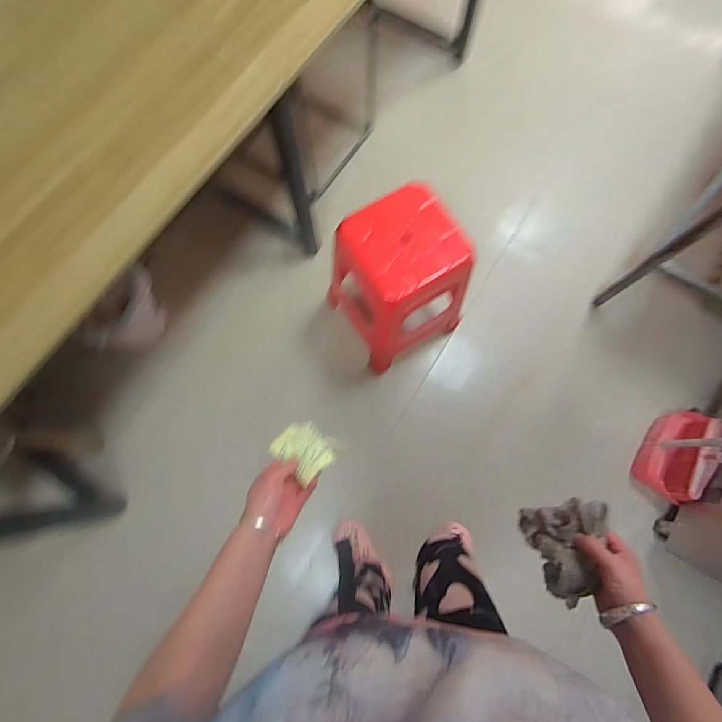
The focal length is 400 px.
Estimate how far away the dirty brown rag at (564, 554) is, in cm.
51.6
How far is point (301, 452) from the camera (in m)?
0.57
